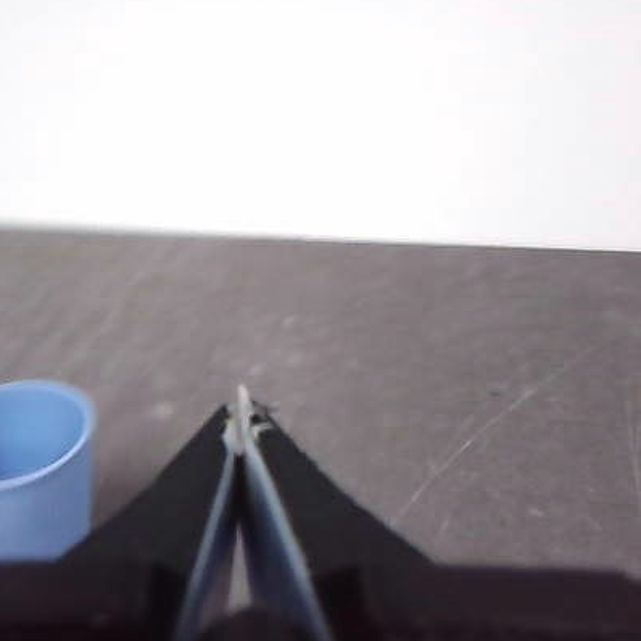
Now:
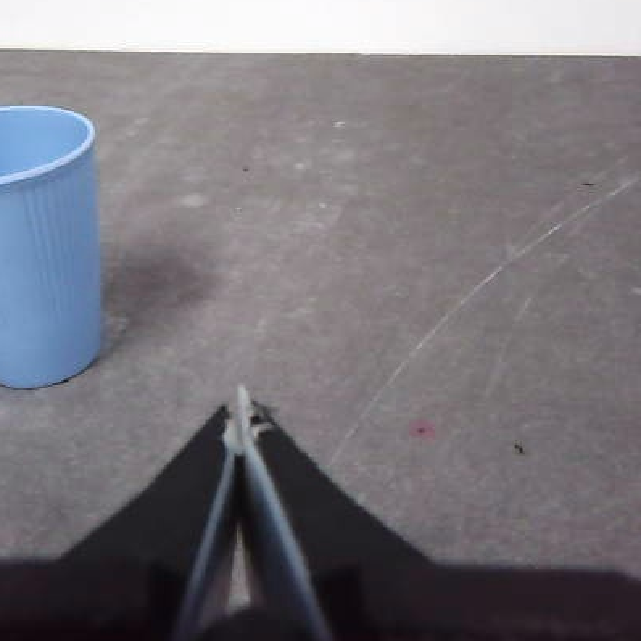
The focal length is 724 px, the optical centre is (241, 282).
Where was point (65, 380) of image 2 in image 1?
hidden
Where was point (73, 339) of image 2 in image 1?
hidden
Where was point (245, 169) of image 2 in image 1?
[208, 374]
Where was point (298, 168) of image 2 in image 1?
[255, 372]
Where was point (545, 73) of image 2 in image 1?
[462, 265]
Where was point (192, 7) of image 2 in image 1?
[156, 196]
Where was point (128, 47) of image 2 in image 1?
[97, 227]
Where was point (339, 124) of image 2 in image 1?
[289, 322]
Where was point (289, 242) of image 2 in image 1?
hidden
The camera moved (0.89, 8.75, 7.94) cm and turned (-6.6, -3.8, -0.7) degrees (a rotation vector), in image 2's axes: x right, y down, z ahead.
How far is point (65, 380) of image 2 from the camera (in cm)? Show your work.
Same point in image 1: hidden, so can't triangulate
Depth by eye ≈ 33.3 cm
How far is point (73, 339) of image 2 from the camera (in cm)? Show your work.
Same point in image 1: hidden, so can't triangulate
Depth by eye ≈ 30.8 cm
